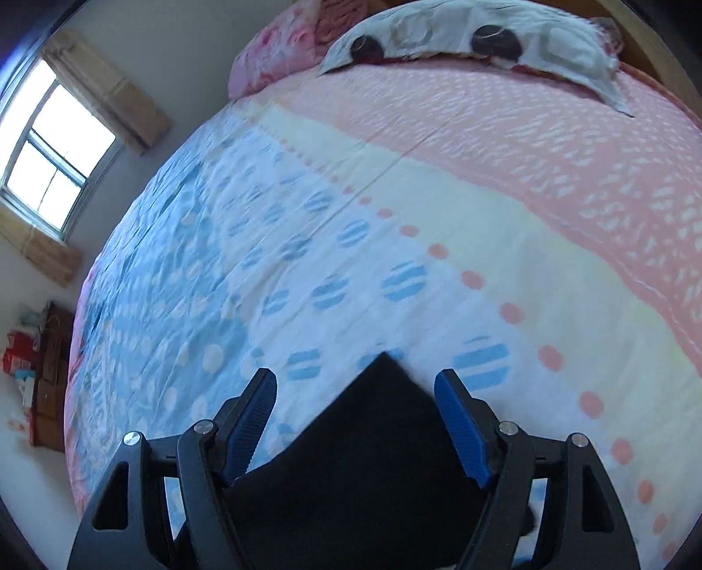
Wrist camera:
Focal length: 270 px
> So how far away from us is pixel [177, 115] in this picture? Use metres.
roughly 1.222 metres
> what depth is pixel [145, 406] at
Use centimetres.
roughly 25.2 centimetres
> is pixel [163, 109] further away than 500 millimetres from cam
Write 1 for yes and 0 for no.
1
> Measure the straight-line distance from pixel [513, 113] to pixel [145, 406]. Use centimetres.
roughly 54.3 centimetres
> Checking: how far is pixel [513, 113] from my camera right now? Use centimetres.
roughly 18.7 centimetres
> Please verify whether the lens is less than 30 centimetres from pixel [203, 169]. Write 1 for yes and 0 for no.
0
